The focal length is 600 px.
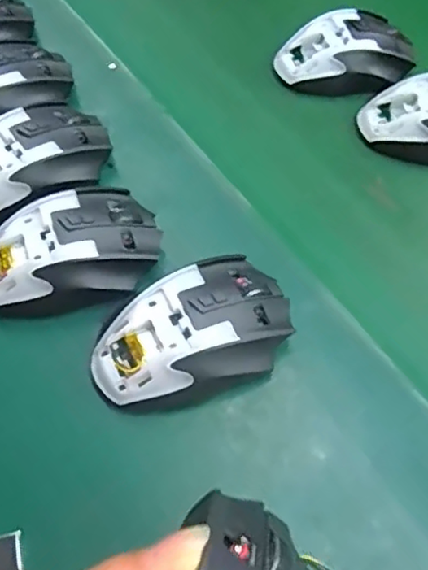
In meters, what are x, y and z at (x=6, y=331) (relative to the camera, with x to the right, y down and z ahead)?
(-0.125, 0.028, 0.363)

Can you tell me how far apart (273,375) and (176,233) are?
0.419 ft

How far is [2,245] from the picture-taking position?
36.6cm

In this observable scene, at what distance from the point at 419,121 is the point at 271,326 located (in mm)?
210

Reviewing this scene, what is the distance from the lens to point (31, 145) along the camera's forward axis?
0.396 m

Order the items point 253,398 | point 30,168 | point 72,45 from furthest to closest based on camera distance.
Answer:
point 72,45 → point 30,168 → point 253,398

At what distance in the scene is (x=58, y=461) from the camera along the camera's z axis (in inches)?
13.06

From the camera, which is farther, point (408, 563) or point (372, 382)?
point (372, 382)

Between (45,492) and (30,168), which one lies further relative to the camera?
(30,168)

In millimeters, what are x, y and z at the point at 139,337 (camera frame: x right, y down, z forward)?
(-42, 29, 341)

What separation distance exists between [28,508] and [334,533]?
0.157 metres

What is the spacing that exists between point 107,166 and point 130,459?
0.206 metres

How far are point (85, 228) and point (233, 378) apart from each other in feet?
0.408

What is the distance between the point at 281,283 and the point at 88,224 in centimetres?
12.4

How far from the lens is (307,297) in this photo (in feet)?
1.237

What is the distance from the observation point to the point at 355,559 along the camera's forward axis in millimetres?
315

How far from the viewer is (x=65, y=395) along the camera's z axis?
0.345 metres

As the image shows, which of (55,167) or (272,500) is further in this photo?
(55,167)

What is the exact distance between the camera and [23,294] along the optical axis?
0.356 m

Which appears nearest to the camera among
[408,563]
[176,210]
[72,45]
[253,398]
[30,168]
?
[408,563]

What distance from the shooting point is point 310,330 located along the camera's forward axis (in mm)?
366

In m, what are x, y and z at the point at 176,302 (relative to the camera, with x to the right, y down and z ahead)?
(-0.021, 0.009, 0.339)

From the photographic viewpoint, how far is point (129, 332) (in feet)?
1.117
